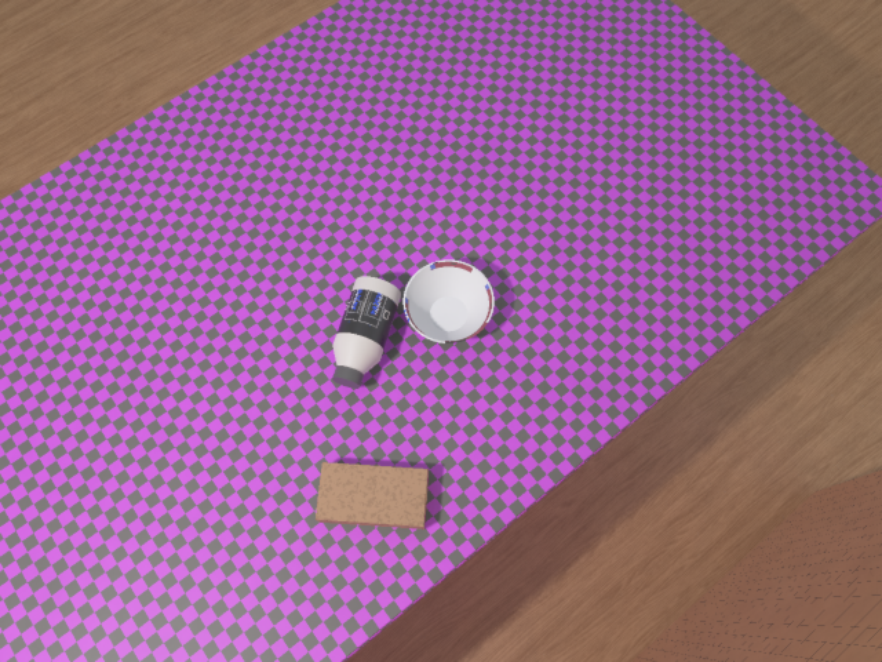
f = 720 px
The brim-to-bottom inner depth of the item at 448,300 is 3.6cm.
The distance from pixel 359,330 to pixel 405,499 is 17.4cm.
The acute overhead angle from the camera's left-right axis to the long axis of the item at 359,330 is 74°.
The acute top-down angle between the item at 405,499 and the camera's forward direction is 84°.
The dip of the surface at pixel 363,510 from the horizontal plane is 0°.
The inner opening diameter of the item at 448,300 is 9.1cm.
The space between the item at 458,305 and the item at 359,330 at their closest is 0.7cm.
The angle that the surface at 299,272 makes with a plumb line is 90°.
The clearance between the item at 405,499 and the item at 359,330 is 7.9cm.
